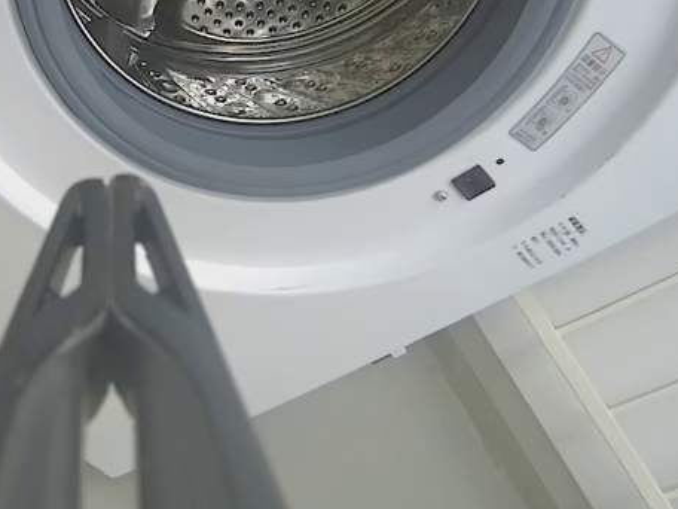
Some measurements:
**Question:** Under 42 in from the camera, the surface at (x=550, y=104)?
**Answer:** yes

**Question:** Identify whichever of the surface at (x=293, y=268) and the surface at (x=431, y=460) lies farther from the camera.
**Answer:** the surface at (x=431, y=460)

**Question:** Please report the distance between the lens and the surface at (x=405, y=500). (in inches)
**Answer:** 50.9 in

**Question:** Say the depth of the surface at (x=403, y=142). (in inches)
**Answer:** 21.0 in

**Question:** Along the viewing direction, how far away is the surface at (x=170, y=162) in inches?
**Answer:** 19.8 in

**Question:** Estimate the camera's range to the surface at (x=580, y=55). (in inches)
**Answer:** 19.4 in

